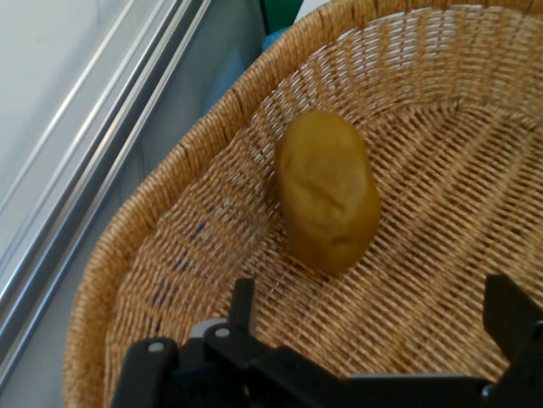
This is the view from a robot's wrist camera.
* **object width the brownish-yellow potato at column 331, row 207:** 4.9 cm
* **object length the brownish-yellow potato at column 331, row 207:** 8.8 cm
* **range to the brownish-yellow potato at column 331, row 207:** 25.9 cm
* **the wicker basket at column 438, row 84 z distance from camera:** 34.0 cm
* **real distance the brownish-yellow potato at column 331, row 207 to the wicker basket at column 438, row 84:** 13.9 cm
